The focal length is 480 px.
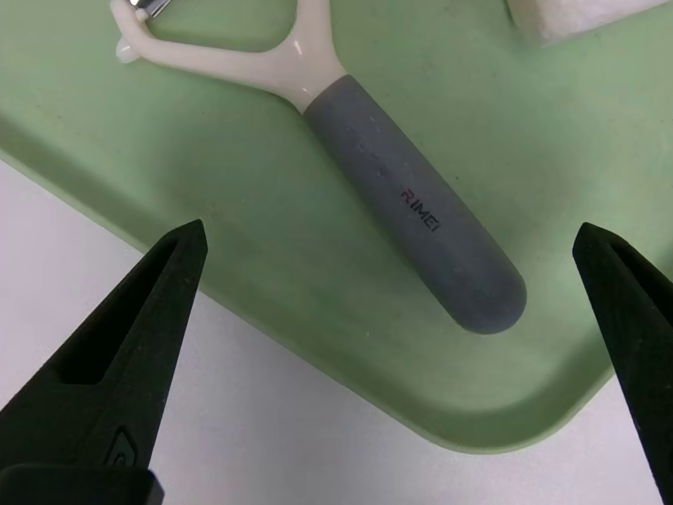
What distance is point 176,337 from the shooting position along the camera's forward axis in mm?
103

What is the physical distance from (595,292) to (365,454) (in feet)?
0.34

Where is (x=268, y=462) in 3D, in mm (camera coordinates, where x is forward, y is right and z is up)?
(176, -25, -77)

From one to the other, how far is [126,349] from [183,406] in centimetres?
10.2

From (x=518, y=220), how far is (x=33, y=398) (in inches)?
5.21

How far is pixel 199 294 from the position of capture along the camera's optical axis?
16.1 centimetres

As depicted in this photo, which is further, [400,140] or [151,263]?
[400,140]

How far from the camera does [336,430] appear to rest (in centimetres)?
17.2

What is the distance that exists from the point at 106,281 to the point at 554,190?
5.80 inches

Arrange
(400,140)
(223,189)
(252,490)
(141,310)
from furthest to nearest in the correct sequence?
(252,490) → (223,189) → (400,140) → (141,310)

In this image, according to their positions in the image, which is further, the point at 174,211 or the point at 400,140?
the point at 174,211

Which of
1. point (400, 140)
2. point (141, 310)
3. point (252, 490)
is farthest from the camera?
point (252, 490)

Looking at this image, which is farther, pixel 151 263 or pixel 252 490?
pixel 252 490

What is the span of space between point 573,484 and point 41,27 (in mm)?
232

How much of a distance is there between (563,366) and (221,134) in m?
0.14

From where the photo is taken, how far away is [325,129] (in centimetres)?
13.1

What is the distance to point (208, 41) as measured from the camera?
0.463ft

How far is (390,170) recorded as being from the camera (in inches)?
5.07

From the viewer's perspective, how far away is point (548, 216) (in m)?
0.15

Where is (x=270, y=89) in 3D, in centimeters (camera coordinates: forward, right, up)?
(13.8, -1.9, 4.6)

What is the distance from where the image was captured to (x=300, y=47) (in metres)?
0.13

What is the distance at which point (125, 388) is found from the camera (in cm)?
7.6

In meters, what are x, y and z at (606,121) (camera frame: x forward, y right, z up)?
(0.142, 0.080, 0.039)
